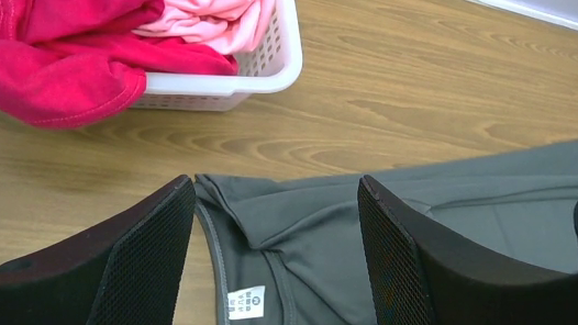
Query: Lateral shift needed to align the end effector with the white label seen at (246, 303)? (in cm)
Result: 3.1 centimetres to the left.
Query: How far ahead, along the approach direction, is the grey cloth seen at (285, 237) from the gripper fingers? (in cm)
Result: 8.9 centimetres.
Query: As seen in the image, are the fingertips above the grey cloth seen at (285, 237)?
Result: Yes.
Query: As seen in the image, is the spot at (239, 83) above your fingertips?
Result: Yes.
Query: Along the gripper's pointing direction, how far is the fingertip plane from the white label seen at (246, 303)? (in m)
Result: 0.036 metres.
